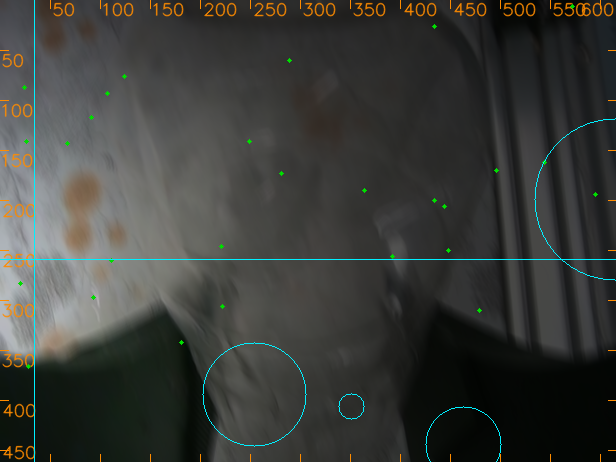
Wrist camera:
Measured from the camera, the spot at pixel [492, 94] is 12.6 inches away.
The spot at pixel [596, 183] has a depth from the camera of 11.7 inches.
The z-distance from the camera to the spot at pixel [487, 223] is 11.9 inches.
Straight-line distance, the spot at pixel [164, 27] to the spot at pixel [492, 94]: 12.2 inches.
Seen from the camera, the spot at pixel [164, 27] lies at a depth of 14.2 inches.
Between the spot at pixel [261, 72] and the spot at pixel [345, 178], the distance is 4.9 inches.
